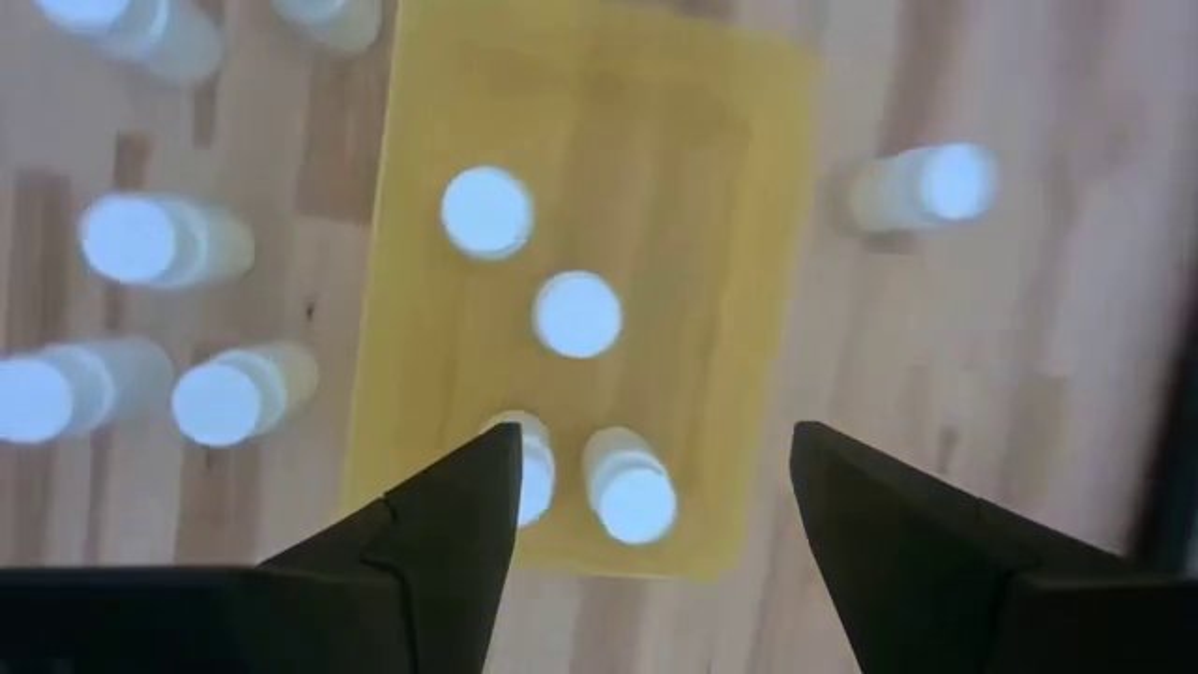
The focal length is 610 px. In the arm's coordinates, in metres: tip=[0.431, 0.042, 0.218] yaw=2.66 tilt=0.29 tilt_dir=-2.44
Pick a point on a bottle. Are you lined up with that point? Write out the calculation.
Bottle: at (163, 242)
Where the gripper would land: (587, 353)
Offset right in the image ≈ -0.170 m
Offset up in the image ≈ 0.047 m
Image right, in the arm's axes = (cos(yaw), sin(yaw)) = (cos(2.66), sin(2.66)) = (-0.886, 0.463)
Image up, in the arm's axes = (-sin(yaw), cos(yaw)) = (-0.463, -0.886)
Move = offset right × image right + offset up × image up = -0.170 × (-0.886, 0.463) + 0.047 × (-0.463, -0.886) = (0.129, -0.120) m
New position = tip + move = (0.431, 0.042) + (0.129, -0.120) = (0.560, -0.078) m
Length of the move = √(0.129² + (-0.120)²) = 0.176 m
Lined up (within 0.02 m)? 0.176 ≥ 0.02, so no
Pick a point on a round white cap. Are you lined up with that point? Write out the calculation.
Round white cap: at (575, 311)
Where the gripper would land: (587, 353)
Offset right in the image ≈ -0.005 m
Offset up in the image ≈ 0.018 m
Image right, in the arm's axes = (cos(yaw), sin(yaw)) = (cos(2.66), sin(2.66)) = (-0.886, 0.463)
Image up, in the arm's axes = (-sin(yaw), cos(yaw)) = (-0.463, -0.886)
Move = offset right × image right + offset up × image up = -0.005 × (-0.886, 0.463) + 0.018 × (-0.463, -0.886) = (-0.004, -0.018) m
New position = tip + move = (0.431, 0.042) + (-0.004, -0.018) = (0.427, 0.024) m
Length of the move = √((-0.004)² + (-0.018)²) = 0.018 m
Lined up (within 0.02 m)? 0.018 < 0.02, so yes
